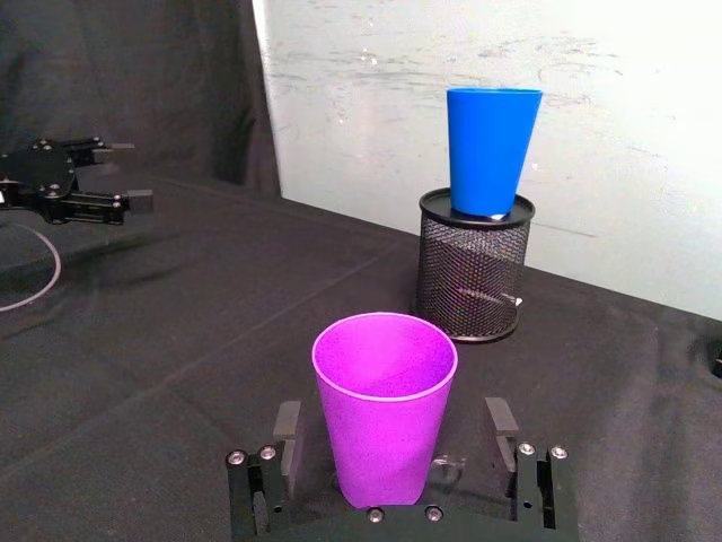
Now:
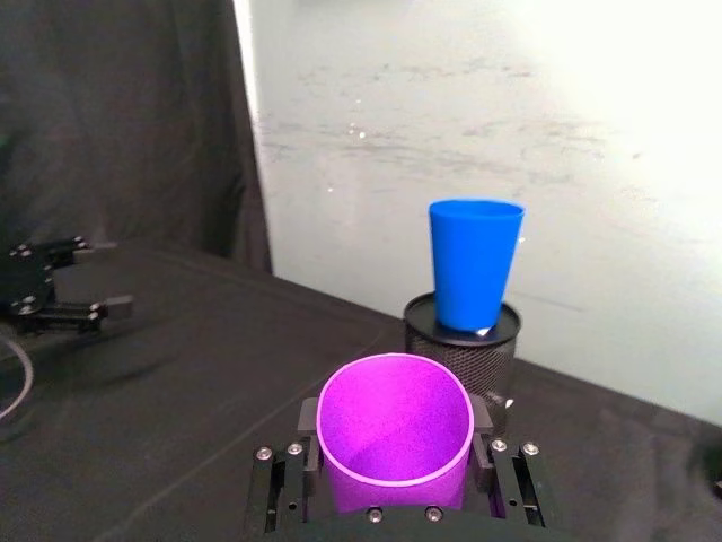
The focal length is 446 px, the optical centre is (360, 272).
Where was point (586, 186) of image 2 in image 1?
[603, 107]
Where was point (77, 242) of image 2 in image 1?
[95, 141]
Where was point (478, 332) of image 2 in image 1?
[493, 217]
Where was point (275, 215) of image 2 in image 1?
[285, 149]
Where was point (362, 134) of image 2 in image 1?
[374, 60]
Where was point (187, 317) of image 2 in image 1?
[204, 231]
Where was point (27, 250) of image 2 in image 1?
[48, 145]
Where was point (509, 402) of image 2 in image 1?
[519, 300]
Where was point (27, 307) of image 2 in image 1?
[53, 193]
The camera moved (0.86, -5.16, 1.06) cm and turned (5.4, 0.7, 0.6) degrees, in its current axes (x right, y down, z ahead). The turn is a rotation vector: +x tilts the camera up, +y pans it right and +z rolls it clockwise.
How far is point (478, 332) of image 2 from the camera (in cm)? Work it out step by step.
Same point in image 1: (493, 217)
Lens distortion: small
With the camera's turn undone = (493, 217) rotated by (-5.4, -0.7, -0.6) degrees = (486, 258)
Shift in y = 258 - 332 = -74 px
Pixels from centre = 258 - 272 = -14 px
Depth = (focal length * move down - pixels from centre * move ahead) / shift = (446 * (-5.16) - (-14) * 1.06) / (-74) = (-2301.36 - (-14.84)) / (-74) = -2286.52 / (-74) = 30.9 cm
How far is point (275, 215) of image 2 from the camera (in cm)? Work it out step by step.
Same point in image 1: (285, 149)
Lens distortion: small
With the camera's turn undone = (285, 149) rotated by (-5.4, -0.7, -0.6) degrees = (280, 194)
Shift in y = 194 - 215 = -21 px
Pixels from centre = 194 - 272 = -78 px
Depth = (focal length * move down - pixels from centre * move ahead) / shift = (446 * (-5.16) - (-78) * 1.06) / (-21) = (-2301.36 - (-82.68)) / (-21) = -2218.68 / (-21) = 105.7 cm
